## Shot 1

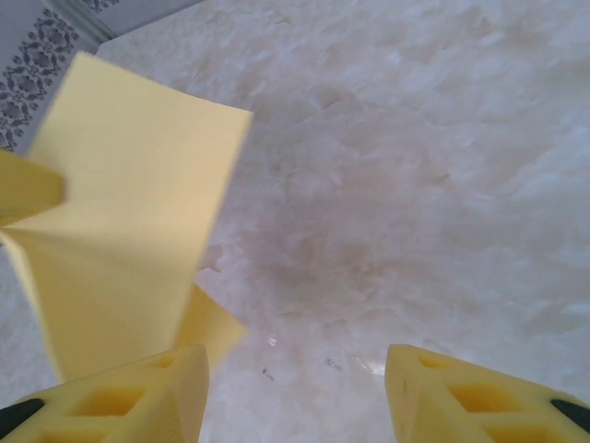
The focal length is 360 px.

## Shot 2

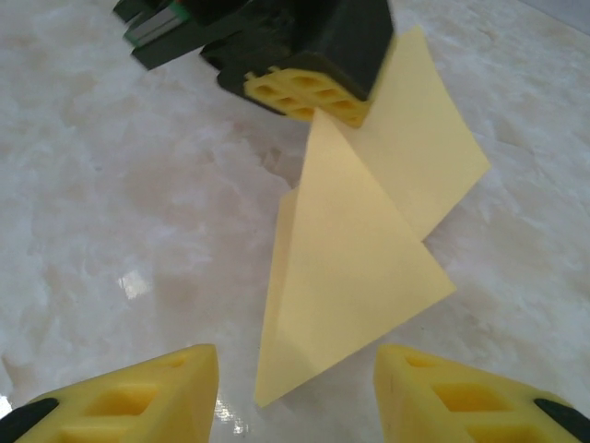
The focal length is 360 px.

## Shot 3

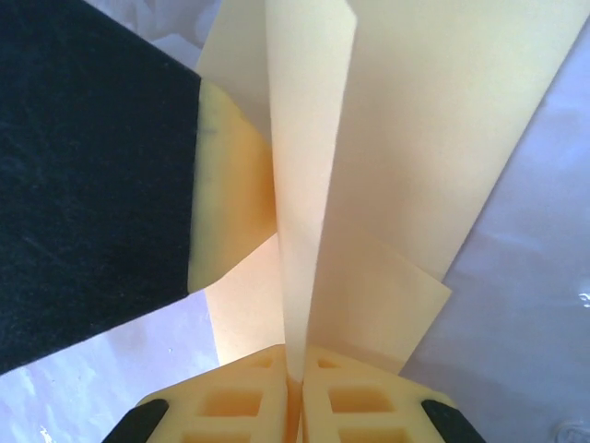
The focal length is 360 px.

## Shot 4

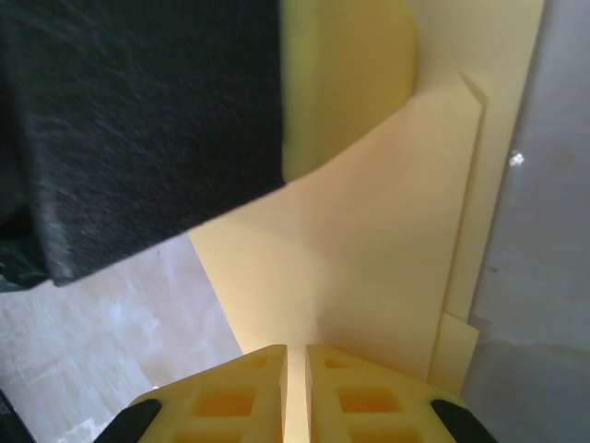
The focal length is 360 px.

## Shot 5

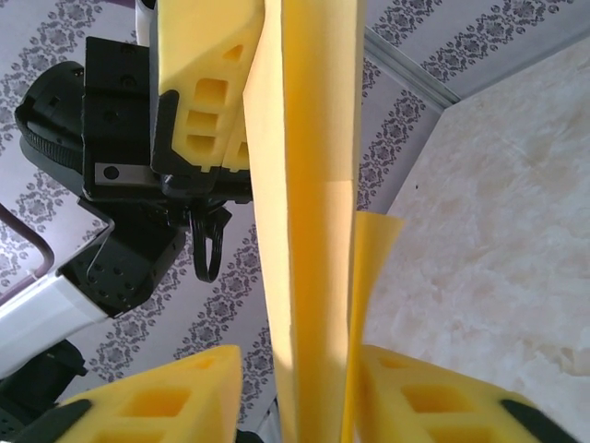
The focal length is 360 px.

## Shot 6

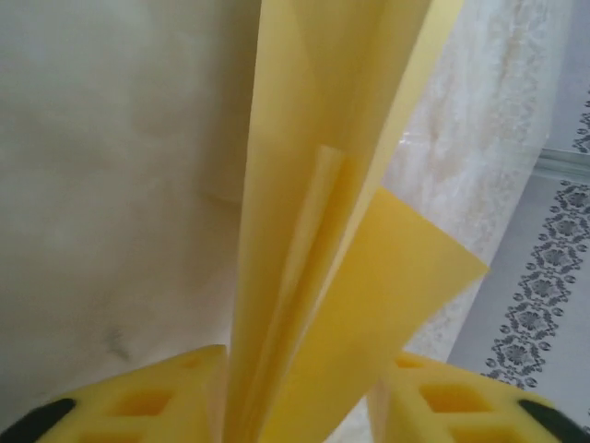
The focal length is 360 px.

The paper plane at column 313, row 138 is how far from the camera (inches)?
3.1 in
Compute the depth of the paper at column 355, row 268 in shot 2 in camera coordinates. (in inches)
5.6 in
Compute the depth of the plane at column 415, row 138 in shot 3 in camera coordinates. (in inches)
3.3 in
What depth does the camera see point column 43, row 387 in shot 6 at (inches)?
3.1 in
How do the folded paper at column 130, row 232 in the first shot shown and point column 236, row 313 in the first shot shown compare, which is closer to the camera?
the folded paper at column 130, row 232 in the first shot shown
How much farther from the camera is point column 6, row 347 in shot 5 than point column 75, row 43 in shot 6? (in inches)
10.5 in
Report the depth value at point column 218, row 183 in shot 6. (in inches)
3.9 in
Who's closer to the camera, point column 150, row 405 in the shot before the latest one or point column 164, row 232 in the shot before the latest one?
point column 150, row 405 in the shot before the latest one
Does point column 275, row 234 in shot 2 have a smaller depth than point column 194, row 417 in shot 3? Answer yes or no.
no
